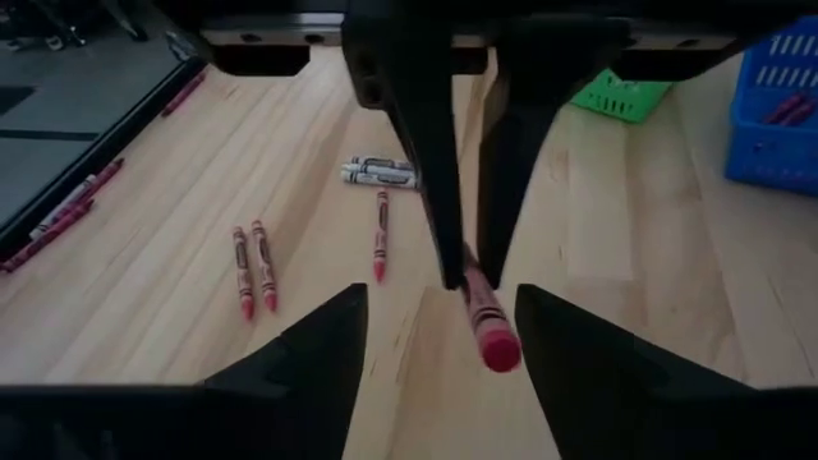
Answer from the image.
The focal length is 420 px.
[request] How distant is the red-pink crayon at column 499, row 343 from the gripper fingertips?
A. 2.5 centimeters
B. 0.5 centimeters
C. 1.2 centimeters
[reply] A
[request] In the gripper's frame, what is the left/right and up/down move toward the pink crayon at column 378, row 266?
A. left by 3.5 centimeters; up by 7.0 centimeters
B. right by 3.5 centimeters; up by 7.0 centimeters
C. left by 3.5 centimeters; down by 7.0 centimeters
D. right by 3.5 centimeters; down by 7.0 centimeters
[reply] C
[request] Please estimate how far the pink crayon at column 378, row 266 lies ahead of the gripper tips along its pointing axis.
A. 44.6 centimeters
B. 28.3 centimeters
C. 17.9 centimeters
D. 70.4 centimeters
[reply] C
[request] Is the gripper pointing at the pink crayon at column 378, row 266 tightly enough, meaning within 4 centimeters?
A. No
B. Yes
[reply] A
